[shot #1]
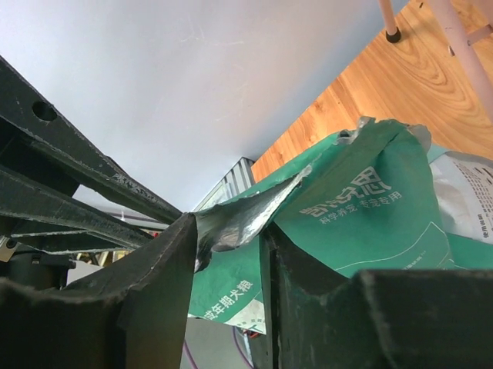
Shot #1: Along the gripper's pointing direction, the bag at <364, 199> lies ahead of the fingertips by 0.6 cm.
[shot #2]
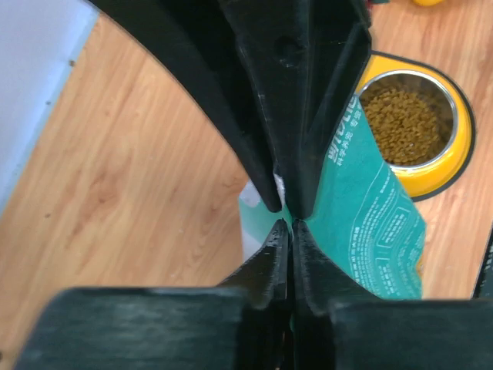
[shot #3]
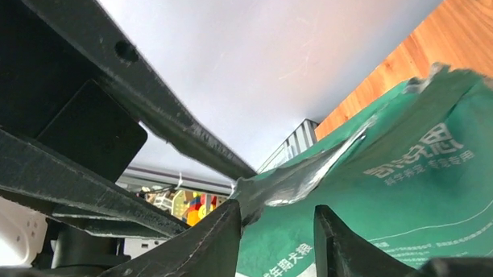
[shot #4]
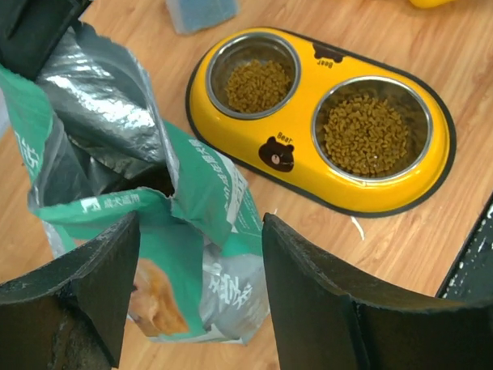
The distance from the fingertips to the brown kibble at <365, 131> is 37.6 cm.
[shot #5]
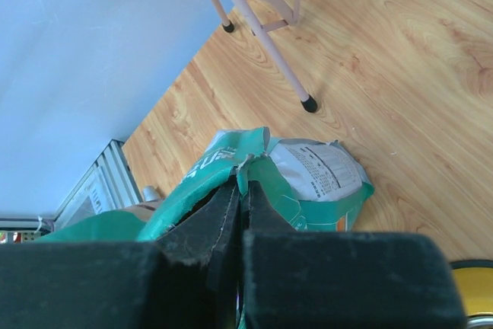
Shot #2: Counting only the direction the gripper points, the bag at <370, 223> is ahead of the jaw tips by 3.7 cm.
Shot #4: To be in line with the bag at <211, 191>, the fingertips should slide 0.5 cm to the right.
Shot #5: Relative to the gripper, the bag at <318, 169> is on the right.
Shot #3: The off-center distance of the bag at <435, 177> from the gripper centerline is 6.3 cm to the right.
